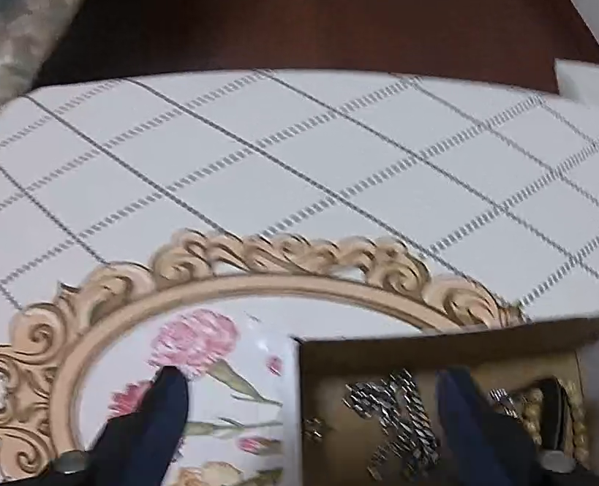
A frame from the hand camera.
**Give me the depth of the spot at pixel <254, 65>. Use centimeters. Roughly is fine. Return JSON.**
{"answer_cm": 92}

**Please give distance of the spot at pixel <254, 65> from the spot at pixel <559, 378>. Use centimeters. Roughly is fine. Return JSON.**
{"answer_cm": 88}

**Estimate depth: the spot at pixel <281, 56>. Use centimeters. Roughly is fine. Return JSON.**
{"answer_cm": 93}

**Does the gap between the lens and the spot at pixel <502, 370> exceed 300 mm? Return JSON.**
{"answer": false}

